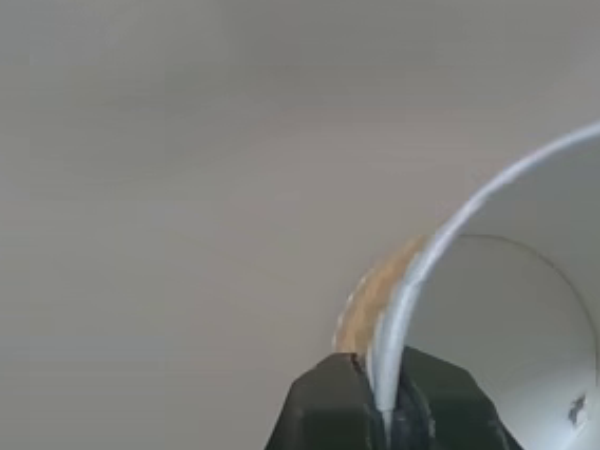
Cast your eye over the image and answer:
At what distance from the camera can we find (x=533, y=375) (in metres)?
0.156

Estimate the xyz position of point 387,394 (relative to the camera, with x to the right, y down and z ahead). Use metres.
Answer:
(0.008, 0.016, 0.078)

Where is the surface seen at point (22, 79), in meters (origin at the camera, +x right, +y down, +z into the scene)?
(-0.056, -0.029, 0.170)

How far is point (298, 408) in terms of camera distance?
0.075 metres

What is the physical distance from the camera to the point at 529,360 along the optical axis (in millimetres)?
157

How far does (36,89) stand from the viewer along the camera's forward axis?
0.170 m

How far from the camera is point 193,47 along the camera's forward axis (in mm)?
179

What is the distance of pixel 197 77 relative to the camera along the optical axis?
0.179 metres

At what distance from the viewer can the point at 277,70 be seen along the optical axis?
7.21 inches

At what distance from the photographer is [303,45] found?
0.607 ft

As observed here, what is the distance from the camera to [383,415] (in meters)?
0.077
